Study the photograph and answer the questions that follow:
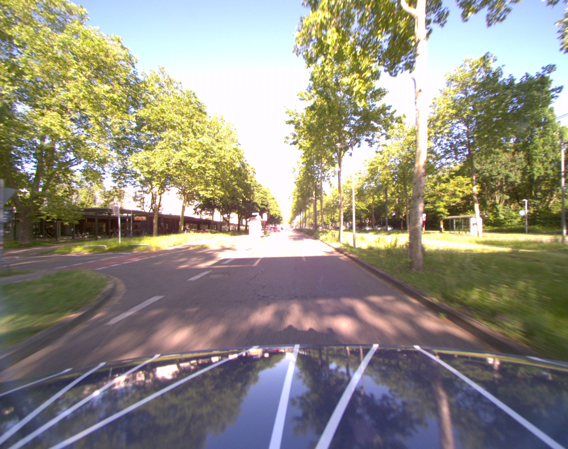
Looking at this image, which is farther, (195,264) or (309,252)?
(309,252)

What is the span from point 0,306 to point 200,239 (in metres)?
20.7

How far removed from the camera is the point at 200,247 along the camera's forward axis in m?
18.8

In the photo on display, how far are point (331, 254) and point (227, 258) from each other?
5602 millimetres

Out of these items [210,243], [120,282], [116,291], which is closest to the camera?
[116,291]

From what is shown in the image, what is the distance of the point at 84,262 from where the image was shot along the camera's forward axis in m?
12.8

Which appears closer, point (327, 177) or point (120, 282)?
point (120, 282)

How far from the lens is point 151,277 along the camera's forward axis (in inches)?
325

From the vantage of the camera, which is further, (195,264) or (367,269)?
(195,264)

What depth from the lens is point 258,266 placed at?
973cm

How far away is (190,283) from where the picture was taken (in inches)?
289

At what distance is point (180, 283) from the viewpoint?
7.24 meters

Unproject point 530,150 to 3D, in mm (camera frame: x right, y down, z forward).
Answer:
(38226, -11451, 33848)

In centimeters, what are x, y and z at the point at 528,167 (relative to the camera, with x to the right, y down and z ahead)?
(3592, -831, 3211)

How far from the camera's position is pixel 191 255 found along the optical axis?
45.3 ft

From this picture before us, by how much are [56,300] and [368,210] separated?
67.9m

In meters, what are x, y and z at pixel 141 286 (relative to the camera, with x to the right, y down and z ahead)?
(-4.16, 1.82, 7.07)

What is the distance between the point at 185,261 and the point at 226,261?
2255mm

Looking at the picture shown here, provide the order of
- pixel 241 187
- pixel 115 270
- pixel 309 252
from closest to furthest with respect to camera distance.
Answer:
pixel 115 270 → pixel 309 252 → pixel 241 187

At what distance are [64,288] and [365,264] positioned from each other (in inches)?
350

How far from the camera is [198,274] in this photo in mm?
8556

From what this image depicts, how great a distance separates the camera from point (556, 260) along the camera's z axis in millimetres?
7625

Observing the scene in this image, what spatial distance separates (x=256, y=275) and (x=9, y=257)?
19.7 meters
